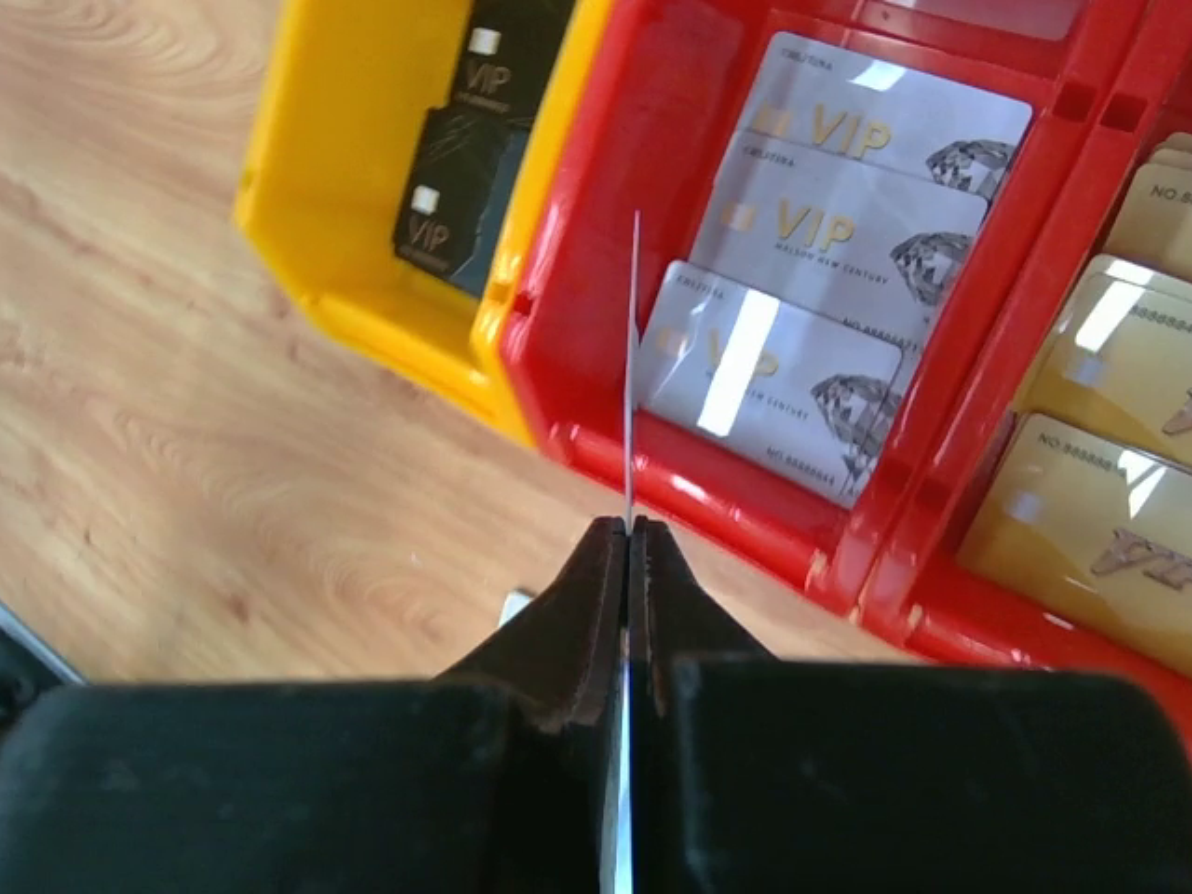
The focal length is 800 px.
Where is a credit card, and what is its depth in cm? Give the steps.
Location: (757, 371)
Opposite edges: (737, 452), (796, 307)
Apparent span = √((796 - 737)² + (452 - 307)²) = 157 px
Physical span ≈ 5.3 cm
Distance = focal length × physical span / apparent span = 800 × 5.3 / 157 = 27.0 cm
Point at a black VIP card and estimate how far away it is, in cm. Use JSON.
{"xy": [514, 36], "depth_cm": 30.1}
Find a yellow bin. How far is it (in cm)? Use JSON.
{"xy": [362, 56], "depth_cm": 28.0}
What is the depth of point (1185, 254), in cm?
20.7
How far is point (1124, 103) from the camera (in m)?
0.161
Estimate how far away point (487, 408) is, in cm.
29.2
